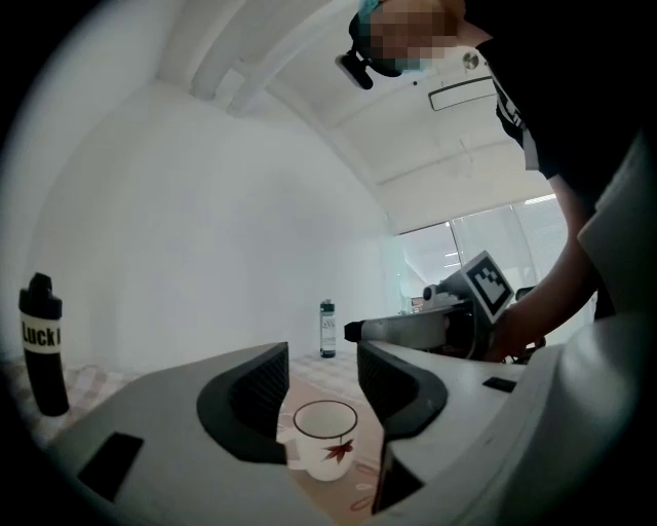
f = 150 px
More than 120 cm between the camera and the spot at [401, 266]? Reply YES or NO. YES.
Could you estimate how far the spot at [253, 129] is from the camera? Roughly 63 cm.
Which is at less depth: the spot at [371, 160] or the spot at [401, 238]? The spot at [371, 160].
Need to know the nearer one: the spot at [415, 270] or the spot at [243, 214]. The spot at [243, 214].
